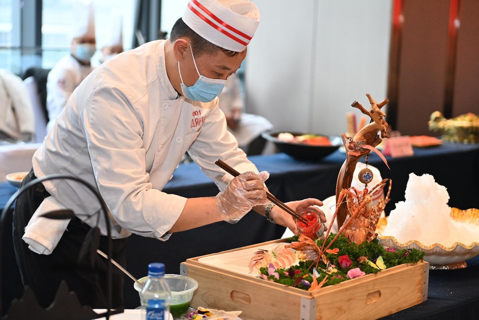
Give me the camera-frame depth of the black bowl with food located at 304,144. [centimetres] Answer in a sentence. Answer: The distance from the camera to the black bowl with food located at 304,144 comes out to 474cm.
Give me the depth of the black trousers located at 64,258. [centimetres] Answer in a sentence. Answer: The distance from the camera to the black trousers located at 64,258 comes out to 280cm.
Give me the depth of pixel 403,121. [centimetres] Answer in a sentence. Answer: The distance from the camera to pixel 403,121 comes out to 676cm.
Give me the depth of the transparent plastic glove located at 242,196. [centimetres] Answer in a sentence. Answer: The distance from the camera to the transparent plastic glove located at 242,196 comes out to 258cm.
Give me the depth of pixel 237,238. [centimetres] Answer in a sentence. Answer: The distance from the camera to pixel 237,238 comes out to 429cm.
